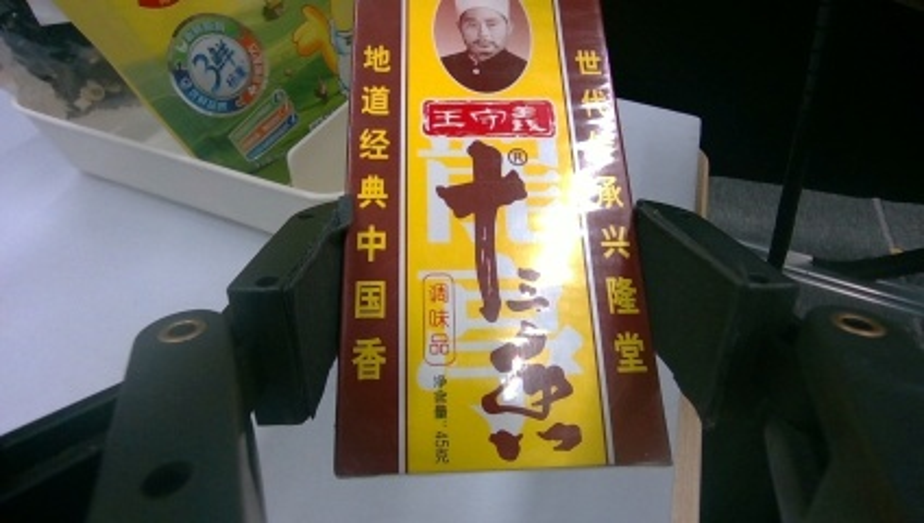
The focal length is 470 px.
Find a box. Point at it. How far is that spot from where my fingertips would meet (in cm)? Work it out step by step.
Where the fingertips would meet: at (482, 241), depth ≈ 10.8 cm
Box: at (497, 367), depth ≈ 7.8 cm
Forward = object depth - fingertip depth = 7.8 - 10.8 = -3.0 cm
Right of the fingertips ≈ 0.1 cm
Down from the fingertips ≈ 2.2 cm
Distance = √(forward² + right² + down²) = √((-3.0)² + 0.1² + 2.2²) = 3.7 cm
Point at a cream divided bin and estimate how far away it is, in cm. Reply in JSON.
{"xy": [116, 144], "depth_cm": 23.9}
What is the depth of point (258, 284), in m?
0.063
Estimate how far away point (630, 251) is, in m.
0.087
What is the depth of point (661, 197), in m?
0.294
